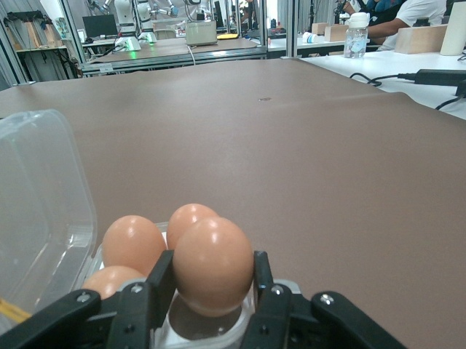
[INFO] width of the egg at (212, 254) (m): 0.04
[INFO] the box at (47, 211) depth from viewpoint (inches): 6
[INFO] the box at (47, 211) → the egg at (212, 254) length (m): 0.10
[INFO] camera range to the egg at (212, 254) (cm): 13
